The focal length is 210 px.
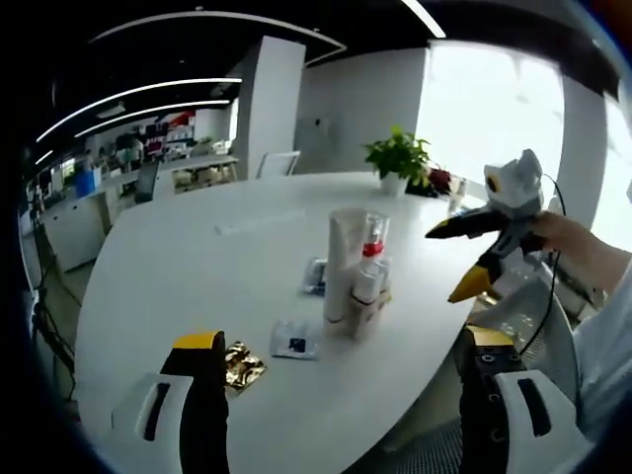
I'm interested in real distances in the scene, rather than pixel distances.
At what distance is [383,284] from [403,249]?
31.2cm

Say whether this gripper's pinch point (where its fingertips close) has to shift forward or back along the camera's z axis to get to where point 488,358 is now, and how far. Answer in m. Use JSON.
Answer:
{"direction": "back", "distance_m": 0.059}

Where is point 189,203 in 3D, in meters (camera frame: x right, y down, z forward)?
(-0.614, -0.163, 0.699)

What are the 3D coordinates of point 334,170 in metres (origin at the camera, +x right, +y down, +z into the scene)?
(-0.042, -1.079, 2.980)

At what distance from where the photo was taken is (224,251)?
0.440 meters

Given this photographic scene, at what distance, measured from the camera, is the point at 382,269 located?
9.69 inches

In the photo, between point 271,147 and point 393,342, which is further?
point 271,147

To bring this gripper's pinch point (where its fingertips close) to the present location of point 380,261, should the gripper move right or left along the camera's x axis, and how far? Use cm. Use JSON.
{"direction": "right", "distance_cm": 5.6}

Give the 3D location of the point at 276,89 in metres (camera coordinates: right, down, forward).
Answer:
(-0.790, -2.017, 2.119)

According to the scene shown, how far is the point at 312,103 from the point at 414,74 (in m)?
1.707

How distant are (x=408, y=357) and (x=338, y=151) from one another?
298.3 cm

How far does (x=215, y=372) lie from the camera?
0.208ft

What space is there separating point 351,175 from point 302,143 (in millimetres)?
2190

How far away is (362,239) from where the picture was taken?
0.239 m

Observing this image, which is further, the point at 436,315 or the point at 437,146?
the point at 437,146

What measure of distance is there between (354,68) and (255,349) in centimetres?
330.7

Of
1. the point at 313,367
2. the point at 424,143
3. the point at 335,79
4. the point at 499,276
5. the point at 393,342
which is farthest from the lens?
the point at 335,79

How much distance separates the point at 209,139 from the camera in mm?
3685

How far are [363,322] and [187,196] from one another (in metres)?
0.975

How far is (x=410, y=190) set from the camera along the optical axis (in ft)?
3.835

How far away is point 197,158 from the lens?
2.273m

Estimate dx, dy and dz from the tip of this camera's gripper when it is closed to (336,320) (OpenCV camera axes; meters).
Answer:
(0.001, 0.052, 0.141)

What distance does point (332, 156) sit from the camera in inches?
115.08

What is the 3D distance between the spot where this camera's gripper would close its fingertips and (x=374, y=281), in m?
0.115

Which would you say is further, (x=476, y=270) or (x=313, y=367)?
(x=313, y=367)

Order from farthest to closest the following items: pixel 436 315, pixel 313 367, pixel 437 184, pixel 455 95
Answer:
pixel 455 95 > pixel 437 184 > pixel 436 315 > pixel 313 367

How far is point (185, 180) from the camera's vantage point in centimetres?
316.7
